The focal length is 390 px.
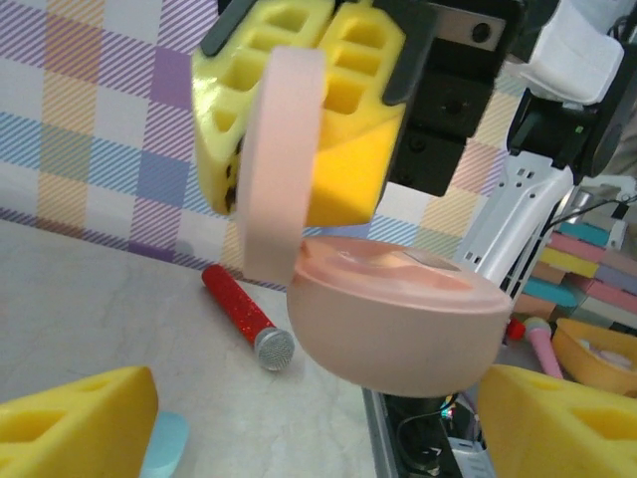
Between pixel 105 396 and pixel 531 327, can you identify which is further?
pixel 531 327

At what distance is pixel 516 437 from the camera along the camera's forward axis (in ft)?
0.260

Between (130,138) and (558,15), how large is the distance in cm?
64.9

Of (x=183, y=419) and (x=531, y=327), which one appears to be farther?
(x=531, y=327)

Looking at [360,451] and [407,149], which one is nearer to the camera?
[407,149]

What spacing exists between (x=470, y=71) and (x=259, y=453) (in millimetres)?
373

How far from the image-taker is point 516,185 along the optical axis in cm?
41.2

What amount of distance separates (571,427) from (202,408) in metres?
0.404

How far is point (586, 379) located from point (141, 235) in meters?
0.833

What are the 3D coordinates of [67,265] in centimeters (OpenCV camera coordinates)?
(-37.0, 3.8, 58.3)

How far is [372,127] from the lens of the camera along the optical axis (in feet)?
0.273

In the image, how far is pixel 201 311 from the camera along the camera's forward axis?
571mm

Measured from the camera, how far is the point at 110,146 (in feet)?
2.276

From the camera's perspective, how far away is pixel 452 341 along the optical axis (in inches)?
2.71

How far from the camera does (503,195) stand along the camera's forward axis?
418 mm

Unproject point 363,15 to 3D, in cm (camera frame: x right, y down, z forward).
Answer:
(1.3, -5.8, 10.0)

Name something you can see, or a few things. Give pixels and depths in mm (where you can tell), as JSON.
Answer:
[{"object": "pink charging case", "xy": [398, 319]}, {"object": "red toy microphone", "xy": [244, 319], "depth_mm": 528}]

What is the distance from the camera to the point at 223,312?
0.584 meters
